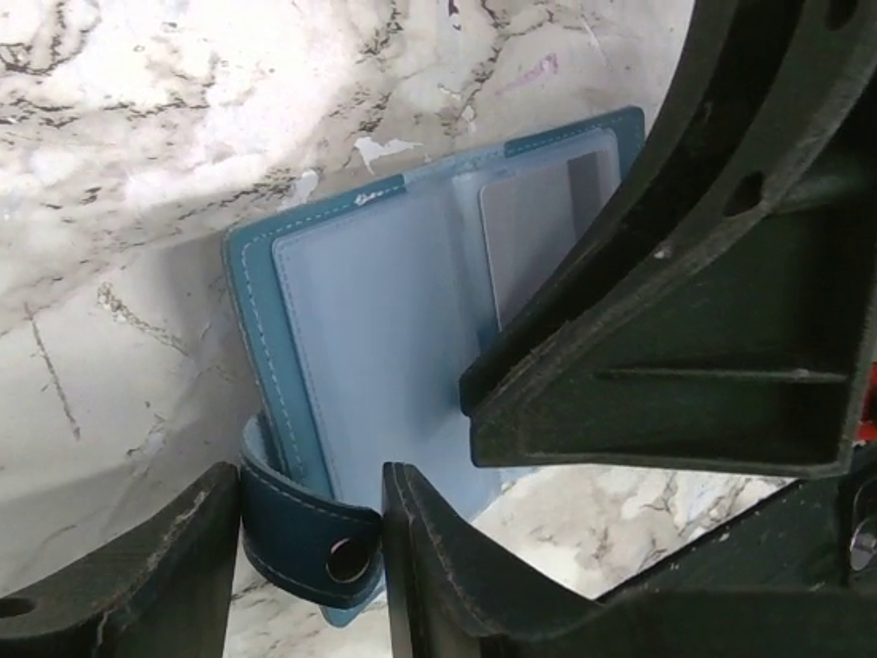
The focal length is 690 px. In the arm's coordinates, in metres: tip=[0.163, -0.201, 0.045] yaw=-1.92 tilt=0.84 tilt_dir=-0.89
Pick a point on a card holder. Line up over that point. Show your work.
Card holder: pixel (384, 278)
Spot straight below the gripper: (313, 477)
Error right in the picture ≈ 0.030 m
Error up in the picture ≈ 0.042 m
Picture right, in the arm's axes = (cos(yaw), sin(yaw)) = (cos(-1.92), sin(-1.92)) = (-0.342, -0.940)
Picture up, in the arm's axes = (-sin(yaw), cos(yaw)) = (0.940, -0.342)
Move = error right * picture right + error up * picture up = 0.030 * (-0.342, -0.940) + 0.042 * (0.940, -0.342) = (0.029, -0.043) m
Goal = tip + move = (0.163, -0.201) + (0.029, -0.043) = (0.192, -0.244) m
Distance to move = sqrt(0.029^2 + (-0.043)^2) = 0.052 m
Lined up before moving (within 0.02 m)? 0.052 >= 0.02, so no
